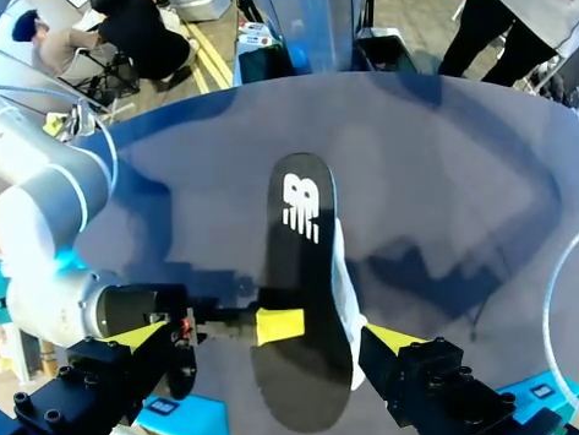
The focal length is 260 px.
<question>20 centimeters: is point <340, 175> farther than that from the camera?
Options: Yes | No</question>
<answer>Yes</answer>
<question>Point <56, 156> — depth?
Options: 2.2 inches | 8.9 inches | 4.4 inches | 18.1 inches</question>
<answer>8.9 inches</answer>
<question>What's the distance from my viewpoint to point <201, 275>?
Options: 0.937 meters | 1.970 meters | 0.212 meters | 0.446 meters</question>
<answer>0.446 meters</answer>
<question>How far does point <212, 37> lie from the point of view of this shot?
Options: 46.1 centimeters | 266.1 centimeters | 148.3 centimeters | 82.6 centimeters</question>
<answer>148.3 centimeters</answer>
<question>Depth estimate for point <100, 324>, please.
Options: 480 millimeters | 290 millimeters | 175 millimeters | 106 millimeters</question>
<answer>175 millimeters</answer>
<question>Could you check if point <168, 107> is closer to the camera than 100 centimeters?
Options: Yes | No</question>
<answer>Yes</answer>
